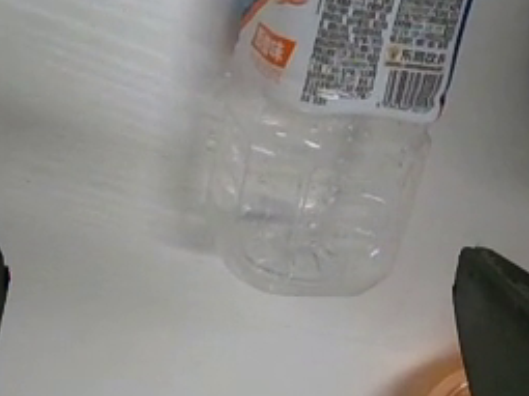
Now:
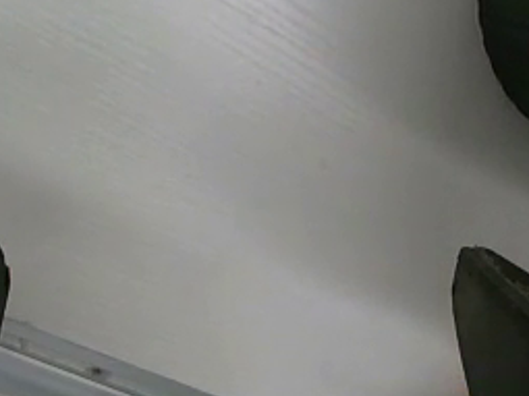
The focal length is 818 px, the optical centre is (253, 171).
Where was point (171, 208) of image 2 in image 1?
hidden
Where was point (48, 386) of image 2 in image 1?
out of view
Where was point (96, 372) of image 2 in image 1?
out of view
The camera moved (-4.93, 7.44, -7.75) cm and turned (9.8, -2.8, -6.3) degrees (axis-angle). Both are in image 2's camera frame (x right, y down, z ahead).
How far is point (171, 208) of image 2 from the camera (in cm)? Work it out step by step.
Same point in image 1: hidden, so can't triangulate
Depth by eye ≈ 38.6 cm
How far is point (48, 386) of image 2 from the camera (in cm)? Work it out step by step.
Same point in image 1: out of view, so can't triangulate
Depth by eye ≈ 40.2 cm
